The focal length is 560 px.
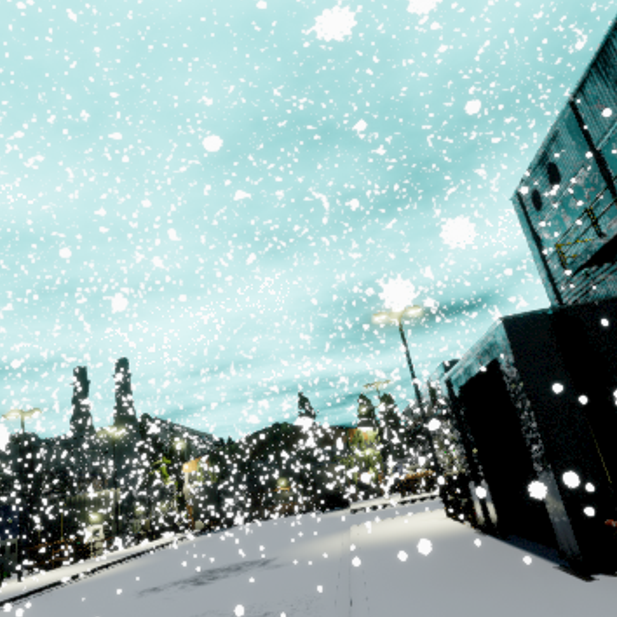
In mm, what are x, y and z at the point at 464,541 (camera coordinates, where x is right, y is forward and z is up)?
(4686, 18287, -6925)

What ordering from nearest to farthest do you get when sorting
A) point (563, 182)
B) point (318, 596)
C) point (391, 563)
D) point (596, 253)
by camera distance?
point (318, 596) → point (391, 563) → point (596, 253) → point (563, 182)

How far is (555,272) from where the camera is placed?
28.7 m

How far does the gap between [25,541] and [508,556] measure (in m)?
47.6

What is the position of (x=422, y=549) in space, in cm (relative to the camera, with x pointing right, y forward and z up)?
(134, 718, -283)

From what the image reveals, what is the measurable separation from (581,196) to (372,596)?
19.3 m

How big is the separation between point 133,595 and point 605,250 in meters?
20.8

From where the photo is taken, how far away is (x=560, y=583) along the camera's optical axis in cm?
1090

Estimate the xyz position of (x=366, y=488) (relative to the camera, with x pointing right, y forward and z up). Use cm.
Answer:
(578, 6052, -1805)

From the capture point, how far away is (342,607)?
1303cm

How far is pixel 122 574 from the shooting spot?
30586 mm

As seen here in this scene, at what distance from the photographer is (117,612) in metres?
18.3

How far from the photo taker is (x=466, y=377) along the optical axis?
17809 millimetres

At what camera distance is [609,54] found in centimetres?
1971

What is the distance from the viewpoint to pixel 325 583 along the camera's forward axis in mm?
17025

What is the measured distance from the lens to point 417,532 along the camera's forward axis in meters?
22.9

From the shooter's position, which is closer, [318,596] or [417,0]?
[417,0]

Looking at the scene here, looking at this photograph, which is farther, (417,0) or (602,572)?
(602,572)

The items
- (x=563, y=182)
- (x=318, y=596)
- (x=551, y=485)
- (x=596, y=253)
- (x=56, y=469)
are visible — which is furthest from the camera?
(x=56, y=469)

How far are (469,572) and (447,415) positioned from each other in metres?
42.0

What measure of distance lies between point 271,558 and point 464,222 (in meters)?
25.6

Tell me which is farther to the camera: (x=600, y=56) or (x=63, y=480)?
(x=63, y=480)

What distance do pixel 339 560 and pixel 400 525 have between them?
256 inches
